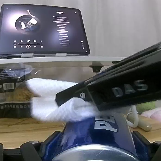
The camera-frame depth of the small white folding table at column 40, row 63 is 40.0 cm.
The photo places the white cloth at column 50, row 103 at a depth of 17.7 cm.
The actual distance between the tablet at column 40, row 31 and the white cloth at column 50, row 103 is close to 30.2 cm.
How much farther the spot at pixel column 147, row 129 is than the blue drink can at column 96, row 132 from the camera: 33.6 cm.
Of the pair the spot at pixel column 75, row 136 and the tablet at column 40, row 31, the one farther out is the tablet at column 40, row 31.
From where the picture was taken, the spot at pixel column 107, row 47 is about 77.0 cm away.
